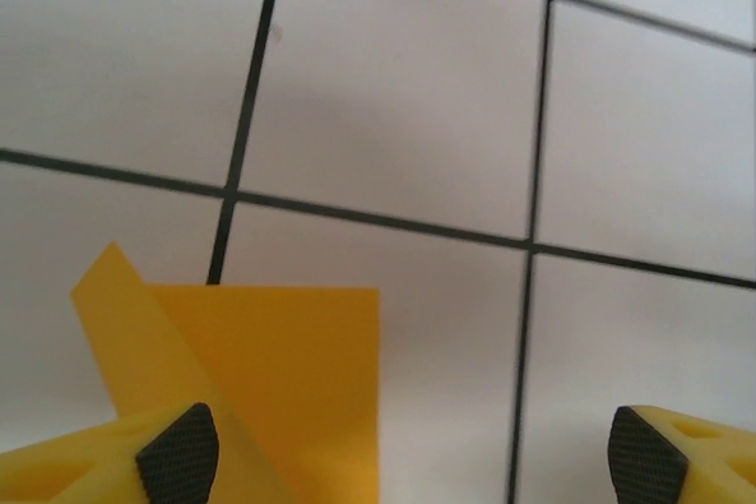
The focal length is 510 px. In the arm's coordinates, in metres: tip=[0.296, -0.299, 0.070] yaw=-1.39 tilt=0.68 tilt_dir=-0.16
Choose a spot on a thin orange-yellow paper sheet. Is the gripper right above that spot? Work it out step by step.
Thin orange-yellow paper sheet: at (282, 361)
Spot straight below the gripper: (362, 395)
Gap right in the image ~ -0.023 m
Gap up in the image ~ 0.009 m
Image right, in the arm's axes = (cos(yaw), sin(yaw)) = (cos(-1.39), sin(-1.39)) = (0.180, -0.984)
Image up, in the arm's axes = (-sin(yaw), cos(yaw)) = (0.984, 0.180)
Move = gap right * image right + gap up * image up = -0.023 * (0.180, -0.984) + 0.009 * (0.984, 0.180) = (0.005, 0.024) m
Goal = tip + move = (0.296, -0.299) + (0.005, 0.024) = (0.301, -0.275) m
Distance to move = sqrt(0.005**2 + 0.024**2) = 0.025 m
Lined up (within 0.02 m)? 0.025 >= 0.02, so no
